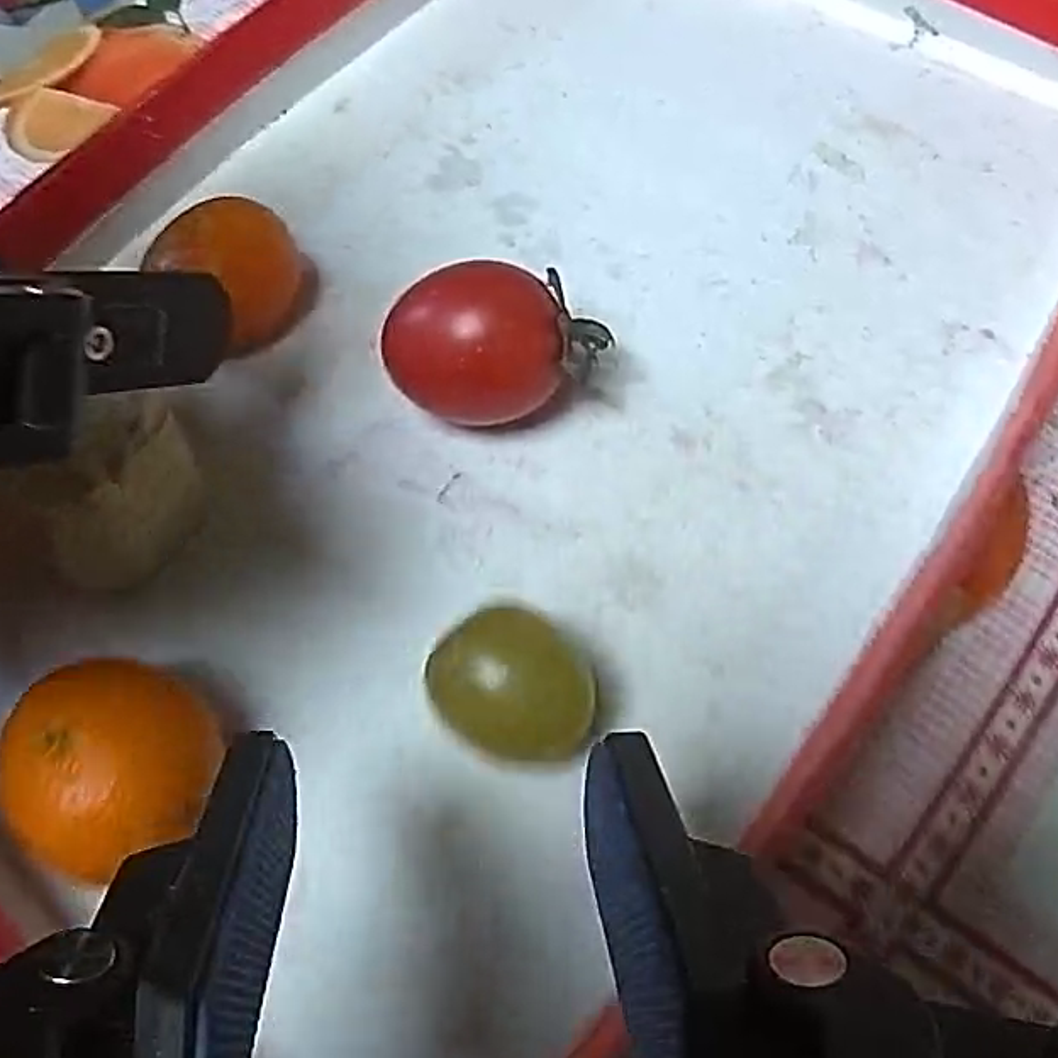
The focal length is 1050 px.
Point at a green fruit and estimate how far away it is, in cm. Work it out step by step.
Position in the image: (506, 675)
Opposite edges: (466, 739), (566, 640)
Size in the image = √((566 - 466)² + (739 - 640)²) = 141 px
True size ≈ 2.1 cm
Distance = focal length × true size / size in the image = 1050 × 2.1 / 141 = 15.6 cm
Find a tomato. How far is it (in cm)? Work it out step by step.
Position in the image: (478, 346)
Opposite edges: (417, 403), (557, 275)
Size in the image = √((557 - 417)² + (403 - 275)²) = 190 px
True size ≈ 3.4 cm
Distance = focal length × true size / size in the image = 1050 × 3.4 / 190 = 18.8 cm
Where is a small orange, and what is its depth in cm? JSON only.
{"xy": [111, 751], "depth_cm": 14.2}
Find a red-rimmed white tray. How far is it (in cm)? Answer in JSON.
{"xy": [836, 155], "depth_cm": 21.7}
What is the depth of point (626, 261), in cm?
21.1
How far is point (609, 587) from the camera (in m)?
0.173
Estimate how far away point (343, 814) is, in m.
0.161
